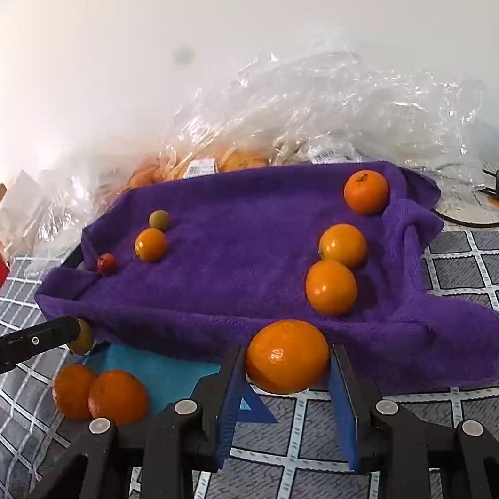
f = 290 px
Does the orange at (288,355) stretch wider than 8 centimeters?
no
